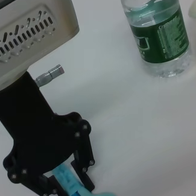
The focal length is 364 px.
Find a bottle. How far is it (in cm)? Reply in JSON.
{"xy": [155, 18], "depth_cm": 39.5}
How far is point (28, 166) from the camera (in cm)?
31.9
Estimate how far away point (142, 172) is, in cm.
36.8
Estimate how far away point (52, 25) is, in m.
0.252
